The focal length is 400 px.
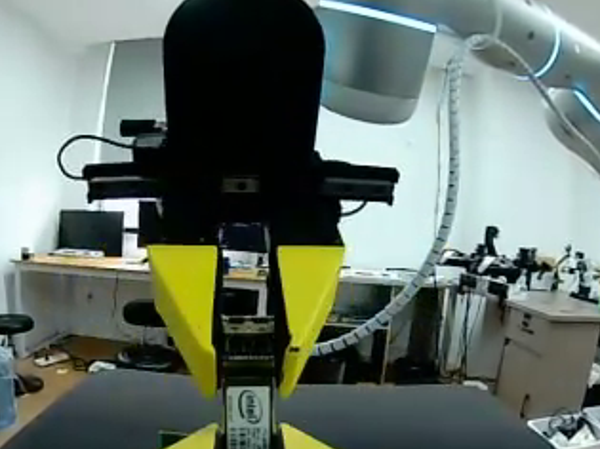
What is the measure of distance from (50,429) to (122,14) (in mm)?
2991

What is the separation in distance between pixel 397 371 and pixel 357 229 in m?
1.092

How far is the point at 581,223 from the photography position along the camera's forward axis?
2878 millimetres

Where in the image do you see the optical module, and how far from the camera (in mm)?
(248, 415), 109 mm

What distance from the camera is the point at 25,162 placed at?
2.379m

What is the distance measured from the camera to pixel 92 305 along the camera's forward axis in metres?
2.902

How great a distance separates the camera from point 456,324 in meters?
2.524

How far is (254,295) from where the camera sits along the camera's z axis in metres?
2.381

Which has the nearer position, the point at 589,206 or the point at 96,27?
the point at 96,27

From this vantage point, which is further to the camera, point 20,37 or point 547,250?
point 547,250

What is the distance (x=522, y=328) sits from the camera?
1777 millimetres

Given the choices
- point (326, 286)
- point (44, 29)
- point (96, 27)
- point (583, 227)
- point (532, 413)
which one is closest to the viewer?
point (326, 286)

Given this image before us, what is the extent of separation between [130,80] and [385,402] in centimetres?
325.0

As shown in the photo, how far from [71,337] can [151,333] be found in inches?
30.83

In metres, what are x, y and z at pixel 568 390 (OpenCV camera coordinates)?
(1.393, 0.763, 1.563)

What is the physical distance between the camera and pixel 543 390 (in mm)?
1563

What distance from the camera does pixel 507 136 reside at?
9.669 feet

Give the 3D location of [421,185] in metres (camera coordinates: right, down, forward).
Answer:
(0.944, -0.316, 3.003)
